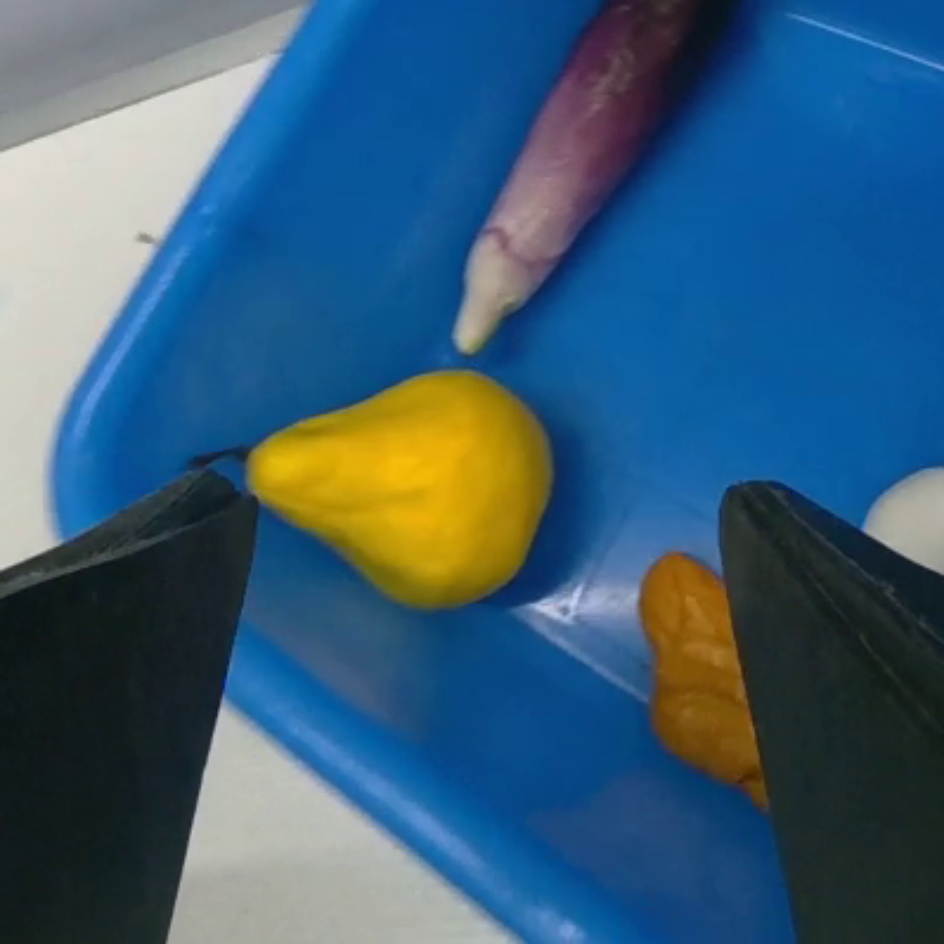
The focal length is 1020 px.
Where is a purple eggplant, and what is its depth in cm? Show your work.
Position in the image: (670, 3)
Opposite edges: (545, 103), (638, 159)
Apparent size = sqrt((638 - 545)^2 + (159 - 103)^2) = 109 px
True size ≈ 3.7 cm
Depth = focal length * true size / apparent size = 1020 * 3.7 / 109 = 34.6 cm
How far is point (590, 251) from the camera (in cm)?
37.0
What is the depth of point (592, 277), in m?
0.367
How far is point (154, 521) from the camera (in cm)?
11.9
